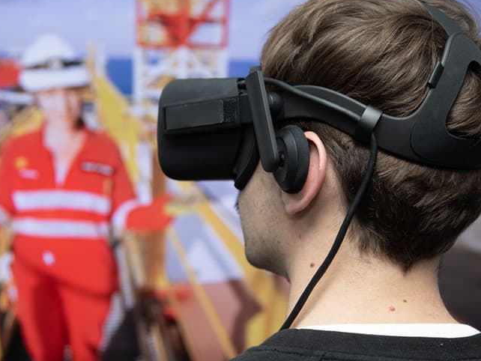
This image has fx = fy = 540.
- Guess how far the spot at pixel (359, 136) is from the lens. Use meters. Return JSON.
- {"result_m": 0.420}
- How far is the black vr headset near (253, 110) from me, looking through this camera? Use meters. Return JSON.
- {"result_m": 0.460}
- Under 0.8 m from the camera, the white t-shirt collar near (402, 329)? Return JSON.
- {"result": true}
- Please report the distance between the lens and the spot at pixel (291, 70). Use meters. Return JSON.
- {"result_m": 0.457}
